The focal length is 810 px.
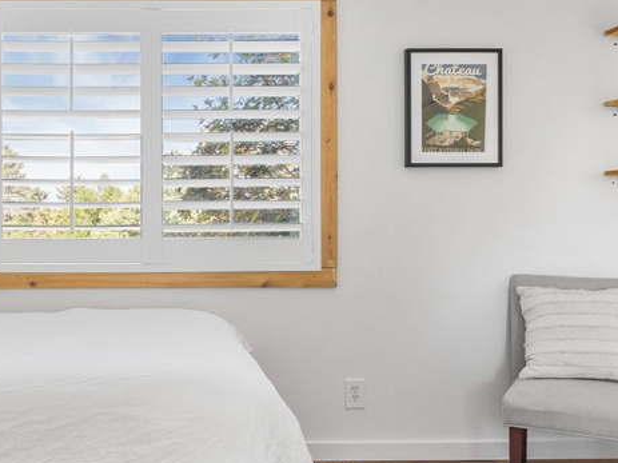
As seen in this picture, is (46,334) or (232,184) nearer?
(46,334)

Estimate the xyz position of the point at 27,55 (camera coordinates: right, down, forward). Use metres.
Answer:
(-1.28, -0.80, 3.53)

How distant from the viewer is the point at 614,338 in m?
3.47

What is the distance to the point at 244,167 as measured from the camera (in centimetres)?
368

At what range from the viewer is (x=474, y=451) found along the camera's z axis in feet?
12.7

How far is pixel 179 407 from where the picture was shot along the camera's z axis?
6.76 feet

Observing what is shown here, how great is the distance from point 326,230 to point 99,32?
137 cm

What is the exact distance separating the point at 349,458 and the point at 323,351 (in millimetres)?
503

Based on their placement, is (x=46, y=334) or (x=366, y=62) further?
(x=366, y=62)

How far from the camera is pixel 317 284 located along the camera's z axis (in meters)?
3.75

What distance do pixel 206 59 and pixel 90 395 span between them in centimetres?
201

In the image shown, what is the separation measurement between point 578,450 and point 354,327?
1.21 meters

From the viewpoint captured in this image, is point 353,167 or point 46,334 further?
point 353,167

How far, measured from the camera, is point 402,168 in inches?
151

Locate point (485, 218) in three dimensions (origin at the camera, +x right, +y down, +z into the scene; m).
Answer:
(0.80, -0.06, 3.88)

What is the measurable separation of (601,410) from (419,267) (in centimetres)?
102

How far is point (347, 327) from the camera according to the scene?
12.4 ft

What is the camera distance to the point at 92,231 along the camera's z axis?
3.59m

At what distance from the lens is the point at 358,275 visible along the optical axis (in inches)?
149

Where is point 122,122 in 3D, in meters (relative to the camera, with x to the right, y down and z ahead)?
(-0.85, -0.50, 3.58)

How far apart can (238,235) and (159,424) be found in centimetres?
173
